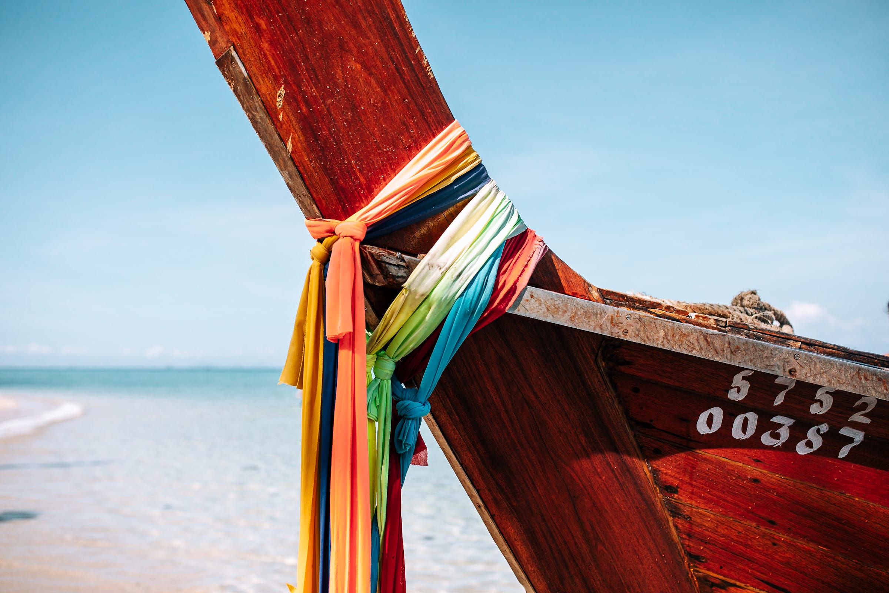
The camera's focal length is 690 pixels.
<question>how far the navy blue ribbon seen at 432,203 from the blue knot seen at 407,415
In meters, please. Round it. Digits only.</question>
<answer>0.4</answer>
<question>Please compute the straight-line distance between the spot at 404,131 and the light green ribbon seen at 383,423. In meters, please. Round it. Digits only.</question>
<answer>0.6</answer>
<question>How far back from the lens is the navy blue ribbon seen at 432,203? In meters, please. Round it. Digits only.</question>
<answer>1.3</answer>
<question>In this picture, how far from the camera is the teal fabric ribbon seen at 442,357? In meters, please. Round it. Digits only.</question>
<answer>1.3</answer>
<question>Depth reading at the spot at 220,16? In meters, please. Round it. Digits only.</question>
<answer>1.2</answer>
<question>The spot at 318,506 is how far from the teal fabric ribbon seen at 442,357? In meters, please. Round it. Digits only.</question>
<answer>0.3</answer>
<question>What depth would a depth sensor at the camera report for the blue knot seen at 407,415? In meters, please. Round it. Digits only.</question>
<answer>1.3</answer>
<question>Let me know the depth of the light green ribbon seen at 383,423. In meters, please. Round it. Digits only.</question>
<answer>1.3</answer>
